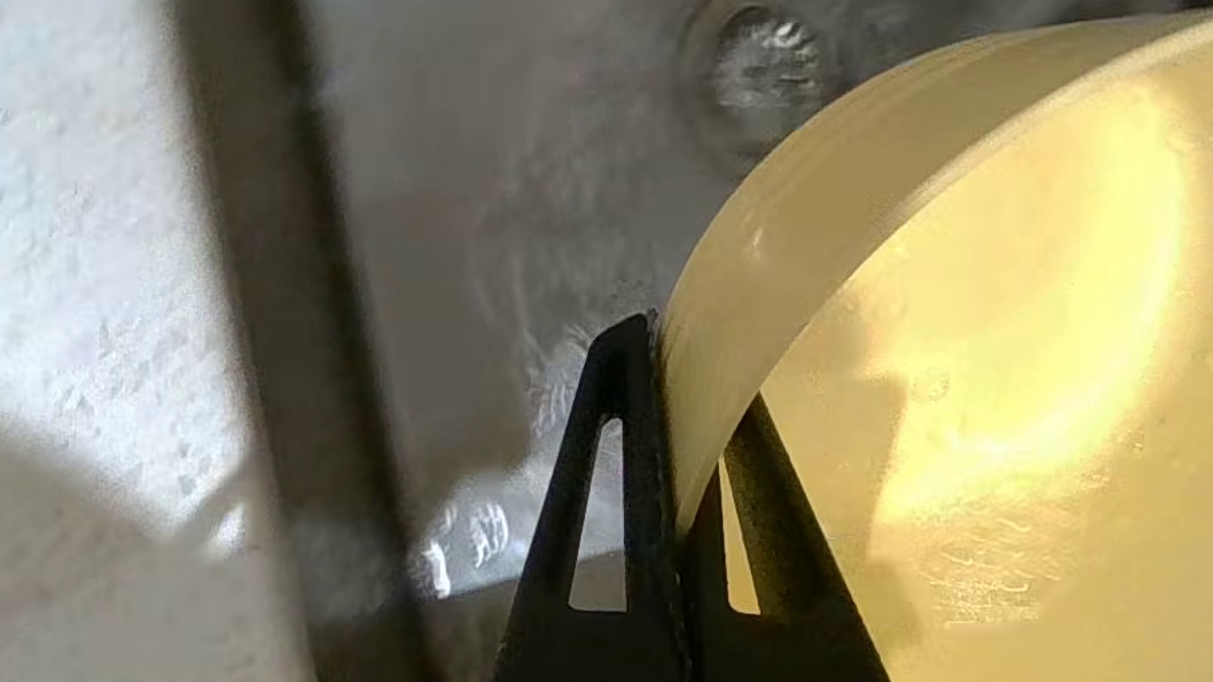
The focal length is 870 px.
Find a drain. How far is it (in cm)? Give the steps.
Location: (759, 70)
Edges: (688, 116), (814, 12)
Span in pixels = √((814 − 688)² + (116 − 12)²) = 163 px
Real span ≈ 9.1 cm
Depth = focal length × real span ÷ span in pixels = 870 × 9.1 ÷ 163 = 48.6 cm
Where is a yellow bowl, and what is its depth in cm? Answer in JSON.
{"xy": [1051, 284], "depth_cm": 15.0}
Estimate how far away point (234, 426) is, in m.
0.211
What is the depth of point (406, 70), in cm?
44.1
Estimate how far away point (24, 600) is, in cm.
20.2
